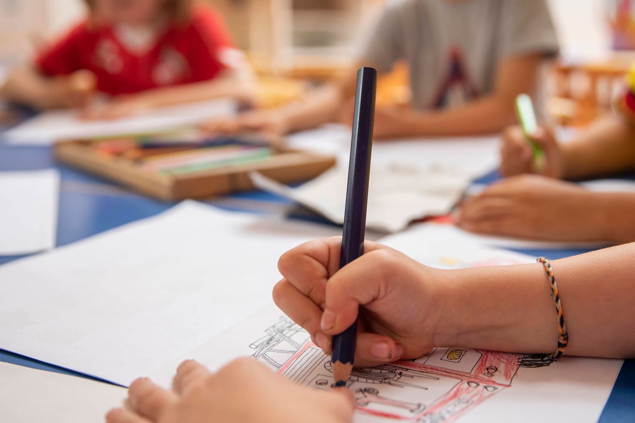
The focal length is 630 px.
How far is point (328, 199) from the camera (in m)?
0.68
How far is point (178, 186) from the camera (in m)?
0.76
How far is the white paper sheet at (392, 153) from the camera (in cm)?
95.0
